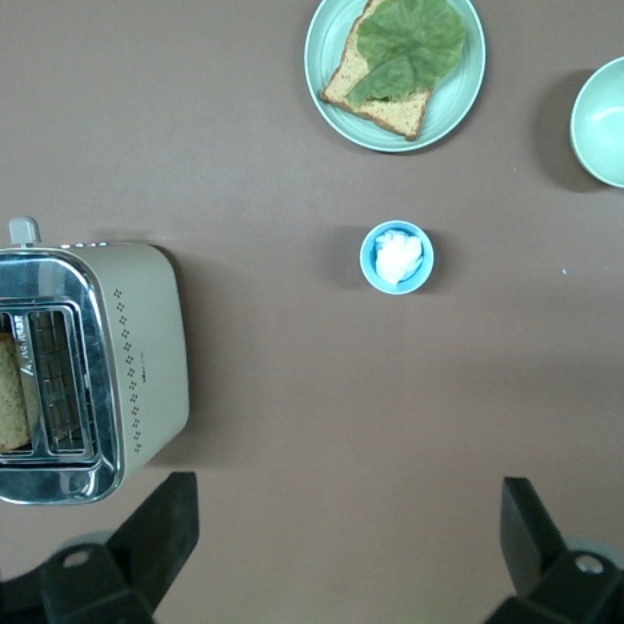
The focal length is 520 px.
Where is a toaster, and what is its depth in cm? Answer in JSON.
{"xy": [90, 311], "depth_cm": 47.3}
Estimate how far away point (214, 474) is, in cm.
68.1
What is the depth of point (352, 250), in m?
0.627
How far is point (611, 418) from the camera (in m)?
0.642
